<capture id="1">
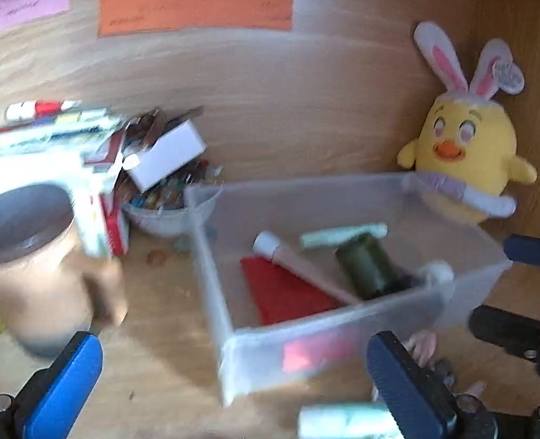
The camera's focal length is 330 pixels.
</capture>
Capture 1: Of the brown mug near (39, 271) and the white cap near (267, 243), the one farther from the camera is the white cap.
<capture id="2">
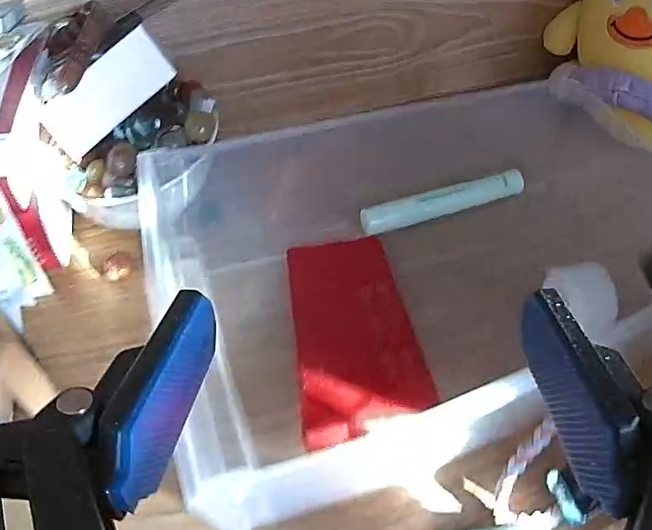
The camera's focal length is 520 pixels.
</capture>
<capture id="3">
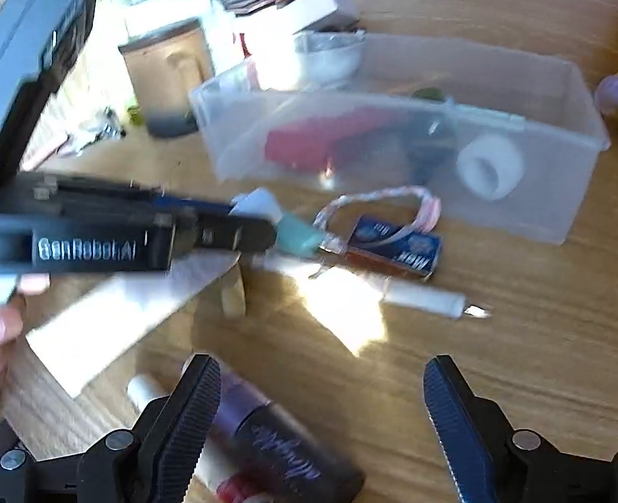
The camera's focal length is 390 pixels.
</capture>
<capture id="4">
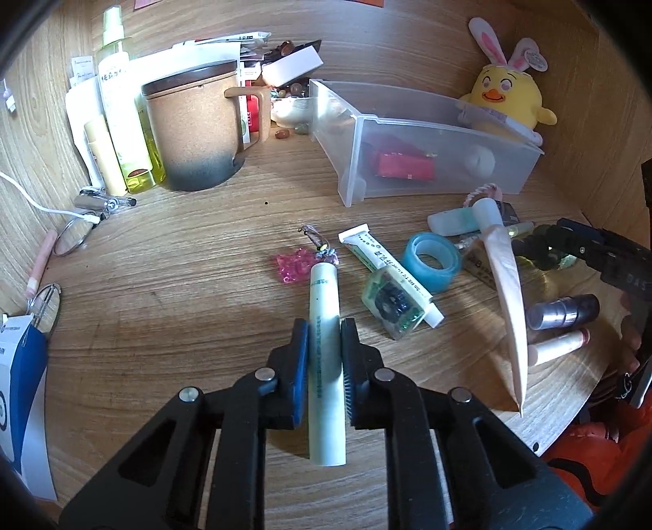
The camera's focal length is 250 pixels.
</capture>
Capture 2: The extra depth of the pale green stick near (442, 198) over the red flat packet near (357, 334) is 6.3 cm.
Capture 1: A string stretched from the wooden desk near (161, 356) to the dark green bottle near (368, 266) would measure 18.3 cm.
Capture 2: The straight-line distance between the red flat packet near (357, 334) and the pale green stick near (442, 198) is 10.9 cm.
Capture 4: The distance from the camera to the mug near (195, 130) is 16.2 cm.
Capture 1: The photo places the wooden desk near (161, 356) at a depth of 21.9 cm.
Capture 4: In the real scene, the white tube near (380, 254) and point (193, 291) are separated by 12.1 cm, point to point.
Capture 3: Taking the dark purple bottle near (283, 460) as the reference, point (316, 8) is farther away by 23.3 cm.
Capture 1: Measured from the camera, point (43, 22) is 22.9 cm away.
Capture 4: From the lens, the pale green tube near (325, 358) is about 10.6 cm away.
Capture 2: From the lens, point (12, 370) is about 15.3 cm away.
